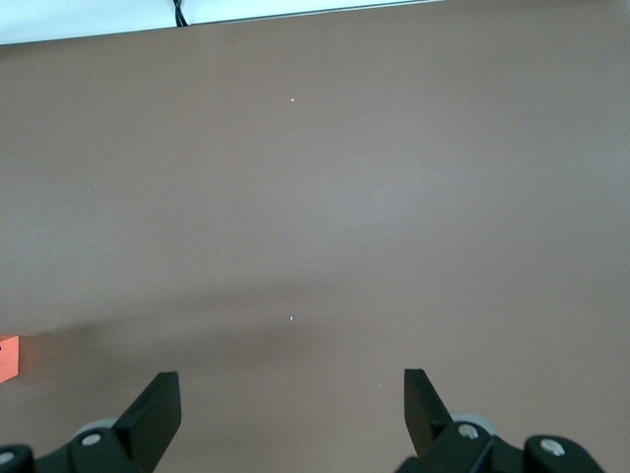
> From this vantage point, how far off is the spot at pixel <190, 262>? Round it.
24 in
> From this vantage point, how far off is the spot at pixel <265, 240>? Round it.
24 in
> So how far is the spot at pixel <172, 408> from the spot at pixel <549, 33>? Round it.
29 in
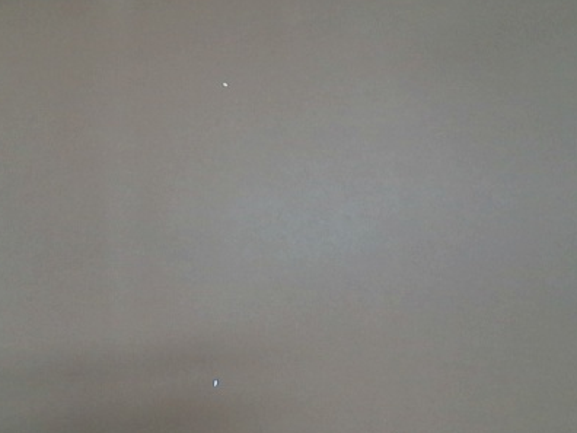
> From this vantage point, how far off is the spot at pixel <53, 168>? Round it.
25 in
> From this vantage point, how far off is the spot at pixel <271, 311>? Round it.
25 in
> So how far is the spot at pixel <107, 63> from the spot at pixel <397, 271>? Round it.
16 in
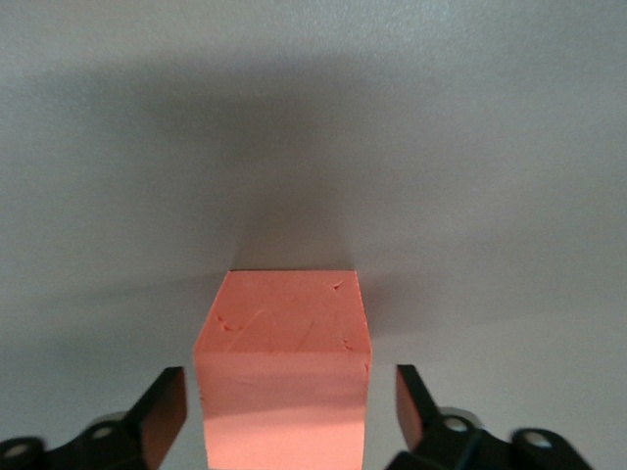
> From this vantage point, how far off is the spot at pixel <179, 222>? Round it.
7 in
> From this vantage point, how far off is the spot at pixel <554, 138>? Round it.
6 in
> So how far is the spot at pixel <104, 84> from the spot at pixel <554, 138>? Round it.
7 in
